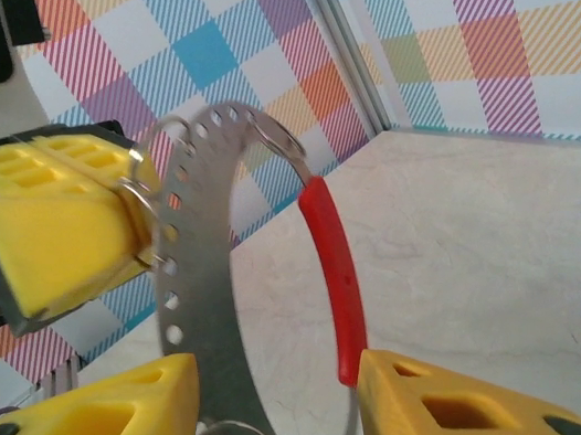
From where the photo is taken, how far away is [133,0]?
2.150ft

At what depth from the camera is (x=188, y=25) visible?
27.68 inches

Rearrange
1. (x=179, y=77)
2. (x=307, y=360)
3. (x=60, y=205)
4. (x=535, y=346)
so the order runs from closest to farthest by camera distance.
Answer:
(x=60, y=205) < (x=535, y=346) < (x=307, y=360) < (x=179, y=77)

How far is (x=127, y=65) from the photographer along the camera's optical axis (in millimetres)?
673

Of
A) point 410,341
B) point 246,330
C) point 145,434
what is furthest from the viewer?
point 246,330

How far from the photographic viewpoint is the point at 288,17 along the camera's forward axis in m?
0.784

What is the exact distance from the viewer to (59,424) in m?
0.064

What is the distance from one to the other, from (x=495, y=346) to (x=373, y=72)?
1.973 ft

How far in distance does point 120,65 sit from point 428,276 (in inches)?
21.62

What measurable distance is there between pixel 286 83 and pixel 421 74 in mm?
240

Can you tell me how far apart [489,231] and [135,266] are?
0.483 metres

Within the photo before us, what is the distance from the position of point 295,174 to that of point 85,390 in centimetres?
80.3

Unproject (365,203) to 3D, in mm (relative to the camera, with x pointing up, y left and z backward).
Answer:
(22, -116, -684)

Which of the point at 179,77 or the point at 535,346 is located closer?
the point at 535,346

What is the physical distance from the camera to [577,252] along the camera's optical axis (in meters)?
0.432

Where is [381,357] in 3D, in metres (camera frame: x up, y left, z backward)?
(-0.027, -0.018, -0.086)

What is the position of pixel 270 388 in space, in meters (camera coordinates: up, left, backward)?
(-0.187, 0.023, -0.475)

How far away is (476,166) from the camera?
2.048 feet

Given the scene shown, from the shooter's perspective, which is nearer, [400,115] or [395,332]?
[395,332]

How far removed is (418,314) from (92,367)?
0.522 m

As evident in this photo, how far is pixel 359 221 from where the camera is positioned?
65.4 cm

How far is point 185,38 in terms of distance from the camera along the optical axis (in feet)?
2.315

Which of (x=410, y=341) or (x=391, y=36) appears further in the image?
(x=391, y=36)
